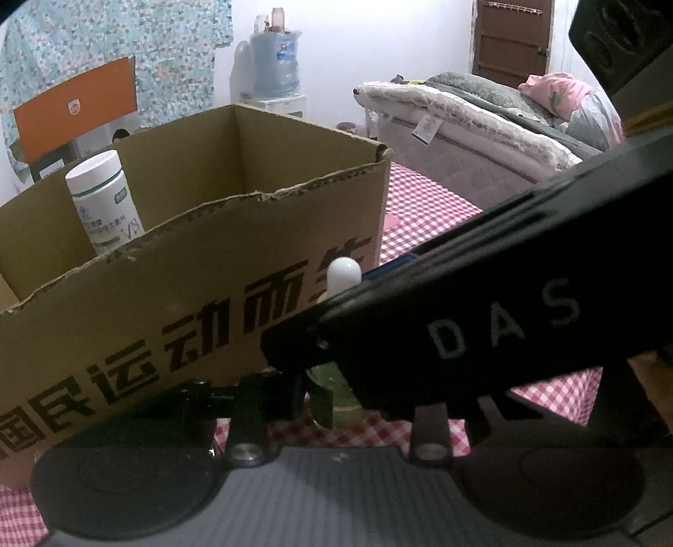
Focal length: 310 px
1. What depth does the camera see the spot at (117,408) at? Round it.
12 cm
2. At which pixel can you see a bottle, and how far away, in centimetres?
(337,387), 11 cm
